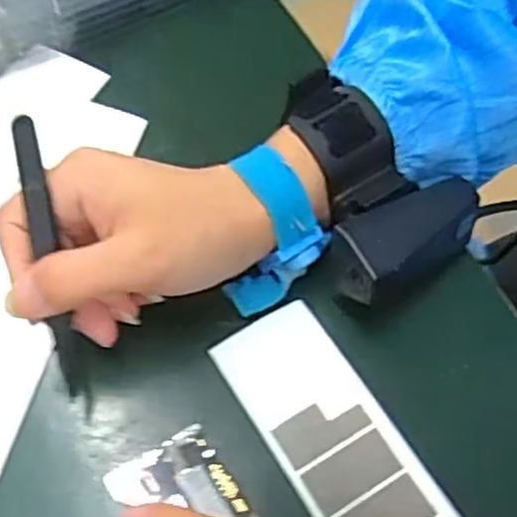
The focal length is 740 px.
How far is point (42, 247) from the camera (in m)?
0.287
